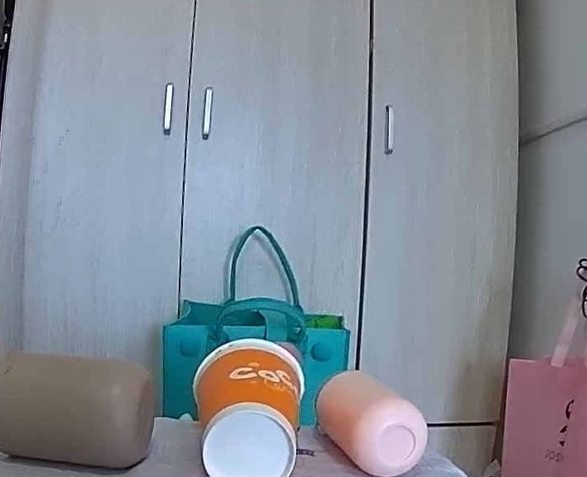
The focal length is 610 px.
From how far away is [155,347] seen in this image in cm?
110.5

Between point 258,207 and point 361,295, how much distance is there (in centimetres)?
26.0

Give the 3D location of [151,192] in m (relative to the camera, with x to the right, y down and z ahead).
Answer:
(-0.255, -0.088, 1.114)

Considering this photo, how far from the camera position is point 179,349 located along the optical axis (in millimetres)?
925

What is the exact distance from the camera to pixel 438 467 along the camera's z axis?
1.459 ft

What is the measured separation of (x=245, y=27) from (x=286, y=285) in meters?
0.506

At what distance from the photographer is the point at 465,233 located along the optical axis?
49.25 inches

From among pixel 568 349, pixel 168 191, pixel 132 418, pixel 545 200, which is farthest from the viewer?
pixel 545 200

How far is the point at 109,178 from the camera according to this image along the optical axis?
3.599 ft

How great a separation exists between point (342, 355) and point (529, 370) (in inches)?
13.65

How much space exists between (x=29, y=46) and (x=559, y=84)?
1.028 metres

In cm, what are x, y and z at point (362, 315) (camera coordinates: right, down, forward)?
(13.3, 14.6, 119.5)

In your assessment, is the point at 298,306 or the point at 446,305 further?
the point at 446,305

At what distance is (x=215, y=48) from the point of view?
1.147 metres

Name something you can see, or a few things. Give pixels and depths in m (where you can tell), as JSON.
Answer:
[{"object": "orange cup", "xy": [251, 414], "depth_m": 0.364}, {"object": "pink cup", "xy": [371, 424], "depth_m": 0.412}, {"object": "wardrobe", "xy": [256, 135], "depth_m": 1.159}, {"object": "pink bag", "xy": [573, 439], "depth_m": 0.875}, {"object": "teal bag", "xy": [254, 326]}, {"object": "beige cup", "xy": [71, 408], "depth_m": 0.371}]

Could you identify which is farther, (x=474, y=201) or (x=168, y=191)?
(x=474, y=201)

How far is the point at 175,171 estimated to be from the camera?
1.124 meters

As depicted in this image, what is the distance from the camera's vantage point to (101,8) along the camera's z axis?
1.099 metres
